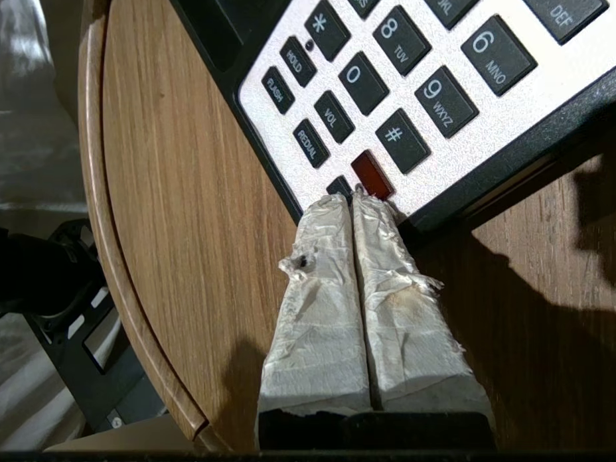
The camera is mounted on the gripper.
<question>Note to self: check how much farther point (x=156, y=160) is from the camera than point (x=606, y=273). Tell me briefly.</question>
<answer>Looks like 13.1 cm.</answer>
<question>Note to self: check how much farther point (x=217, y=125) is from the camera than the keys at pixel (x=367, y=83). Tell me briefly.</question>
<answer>Looks like 10.0 cm.</answer>
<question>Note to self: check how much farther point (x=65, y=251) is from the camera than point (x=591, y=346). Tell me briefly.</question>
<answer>Looks like 38.6 cm.</answer>
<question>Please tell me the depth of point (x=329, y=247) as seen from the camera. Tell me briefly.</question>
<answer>Looks like 9.9 cm.</answer>
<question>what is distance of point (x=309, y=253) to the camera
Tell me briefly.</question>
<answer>Looks like 9.8 cm.</answer>
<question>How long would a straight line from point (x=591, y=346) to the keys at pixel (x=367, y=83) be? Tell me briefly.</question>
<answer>Just about 10.2 cm.</answer>
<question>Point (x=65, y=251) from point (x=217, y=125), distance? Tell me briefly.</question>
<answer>roughly 39.3 cm</answer>
